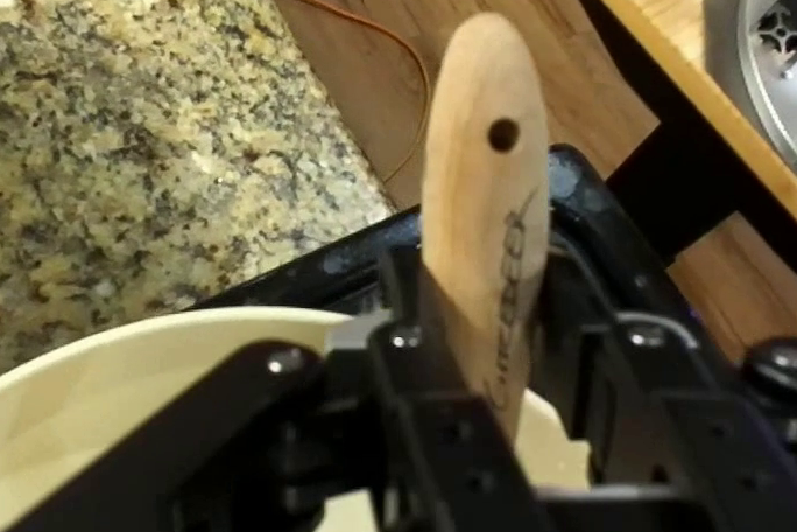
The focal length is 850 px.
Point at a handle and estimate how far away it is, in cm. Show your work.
Pixel: (487, 212)
Endpoints: (422, 225), (548, 225)
Size in pixels = 548 - 422 = 126 px
Real size ≈ 2.2 cm
Depth = focal length × real size / size in pixels = 850 × 2.2 / 126 = 14.8 cm
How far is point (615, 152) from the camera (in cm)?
152.8
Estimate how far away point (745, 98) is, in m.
0.449
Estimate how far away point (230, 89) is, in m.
0.437
